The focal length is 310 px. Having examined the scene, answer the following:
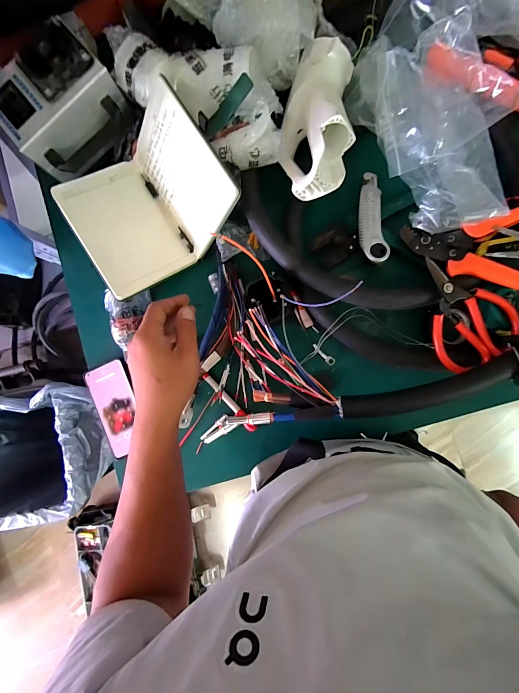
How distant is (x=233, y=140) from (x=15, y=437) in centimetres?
116.1

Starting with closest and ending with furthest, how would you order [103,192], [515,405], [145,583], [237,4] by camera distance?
1. [145,583]
2. [237,4]
3. [103,192]
4. [515,405]

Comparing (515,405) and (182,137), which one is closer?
(182,137)

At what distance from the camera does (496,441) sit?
1.24 m

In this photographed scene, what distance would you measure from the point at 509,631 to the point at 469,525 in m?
0.08

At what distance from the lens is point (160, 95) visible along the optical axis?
44.3 cm

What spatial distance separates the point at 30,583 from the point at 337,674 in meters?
1.87

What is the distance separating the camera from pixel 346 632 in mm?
178

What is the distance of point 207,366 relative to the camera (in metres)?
0.47

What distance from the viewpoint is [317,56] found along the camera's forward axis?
449mm

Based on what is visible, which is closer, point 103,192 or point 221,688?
point 221,688

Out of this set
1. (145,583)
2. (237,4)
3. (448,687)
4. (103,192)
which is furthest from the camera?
(103,192)

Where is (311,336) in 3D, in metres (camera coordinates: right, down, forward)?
(0.083, -0.016, 0.499)

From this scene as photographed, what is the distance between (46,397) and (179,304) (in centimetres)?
76.5

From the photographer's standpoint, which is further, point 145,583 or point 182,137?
point 182,137

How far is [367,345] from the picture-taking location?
501 millimetres

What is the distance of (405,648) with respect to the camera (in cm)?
17.2

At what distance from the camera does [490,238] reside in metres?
0.44

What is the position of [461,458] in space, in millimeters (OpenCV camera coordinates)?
(796, 442, 1232)

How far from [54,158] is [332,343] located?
529 mm

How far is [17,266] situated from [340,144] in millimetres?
570

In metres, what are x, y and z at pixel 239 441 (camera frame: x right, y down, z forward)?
(-0.032, 0.155, 0.514)

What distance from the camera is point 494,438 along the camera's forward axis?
123.6 cm
